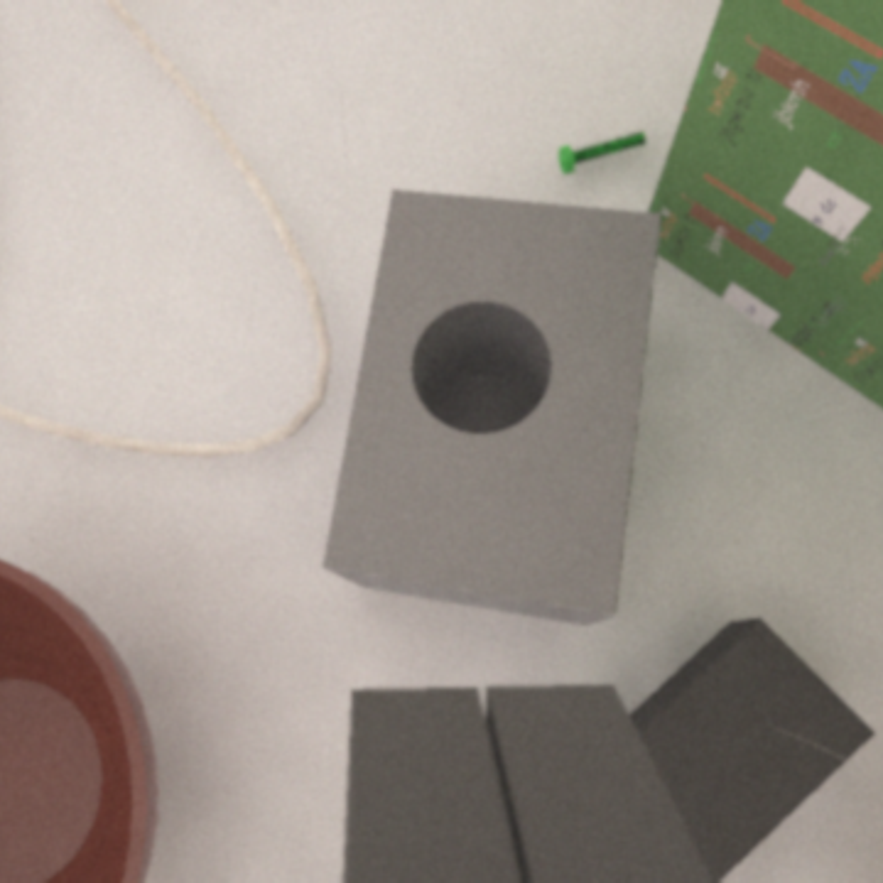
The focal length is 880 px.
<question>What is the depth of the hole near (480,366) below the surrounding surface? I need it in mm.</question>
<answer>Approximately 60 millimeters.</answer>
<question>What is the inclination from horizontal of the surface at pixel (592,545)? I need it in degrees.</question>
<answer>Approximately 0°.</answer>
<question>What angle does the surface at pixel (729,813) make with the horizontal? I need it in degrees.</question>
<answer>Approximately 0°.</answer>
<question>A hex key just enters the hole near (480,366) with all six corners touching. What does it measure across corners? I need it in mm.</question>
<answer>Approximately 35 millimeters.</answer>
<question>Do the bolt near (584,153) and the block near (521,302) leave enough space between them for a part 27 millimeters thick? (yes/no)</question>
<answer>Yes.</answer>
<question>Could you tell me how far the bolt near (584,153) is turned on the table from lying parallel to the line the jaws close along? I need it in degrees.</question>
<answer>Approximately 12°.</answer>
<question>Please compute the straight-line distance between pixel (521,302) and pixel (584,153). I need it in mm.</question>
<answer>Approximately 102 millimeters.</answer>
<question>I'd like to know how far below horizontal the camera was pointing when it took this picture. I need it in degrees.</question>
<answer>Approximately 76°.</answer>
